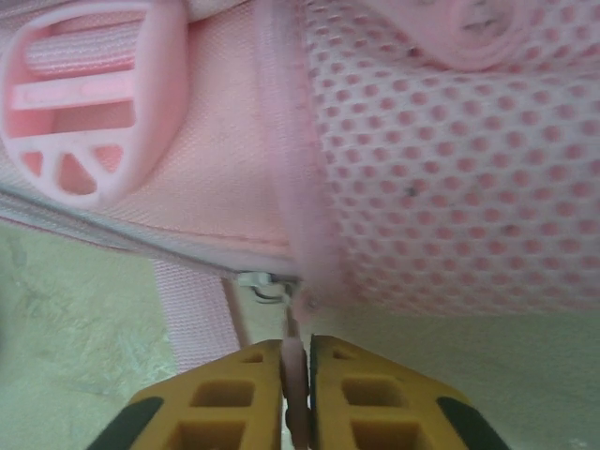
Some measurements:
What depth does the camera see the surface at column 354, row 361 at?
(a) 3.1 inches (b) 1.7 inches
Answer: (a)
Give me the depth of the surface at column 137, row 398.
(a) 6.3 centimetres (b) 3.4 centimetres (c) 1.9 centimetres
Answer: (a)
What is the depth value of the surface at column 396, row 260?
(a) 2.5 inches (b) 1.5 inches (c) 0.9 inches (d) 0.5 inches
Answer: (a)
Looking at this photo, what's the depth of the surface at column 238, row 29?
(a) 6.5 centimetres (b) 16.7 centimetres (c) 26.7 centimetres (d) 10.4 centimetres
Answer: (a)
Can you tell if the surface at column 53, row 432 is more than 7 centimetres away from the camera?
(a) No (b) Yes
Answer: (b)
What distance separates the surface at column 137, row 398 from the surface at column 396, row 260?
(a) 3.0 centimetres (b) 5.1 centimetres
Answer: (b)
